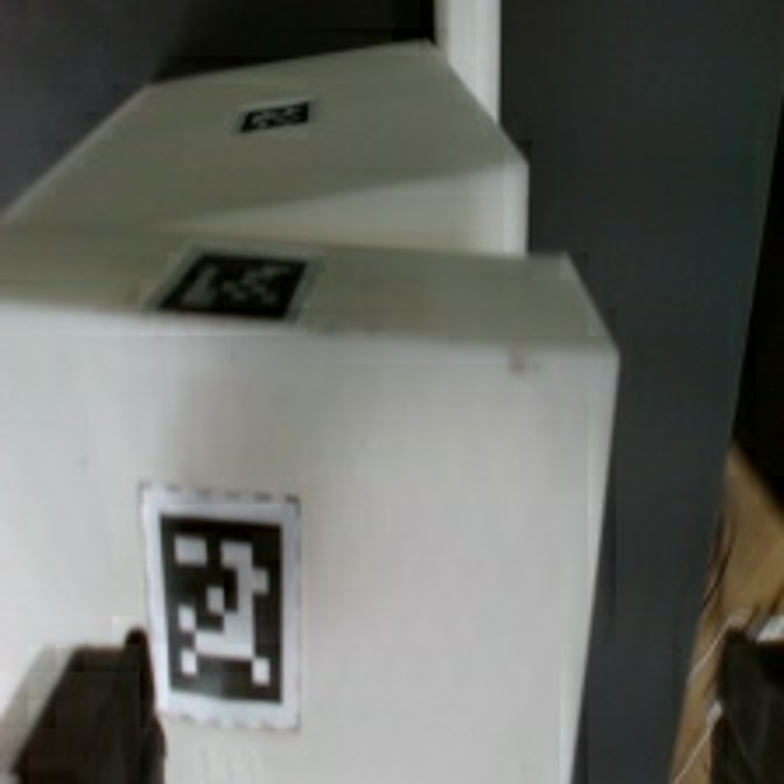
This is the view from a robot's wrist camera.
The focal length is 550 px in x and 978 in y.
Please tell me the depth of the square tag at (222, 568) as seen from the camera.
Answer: ~8.7 centimetres
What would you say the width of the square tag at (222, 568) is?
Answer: ~2.3 centimetres
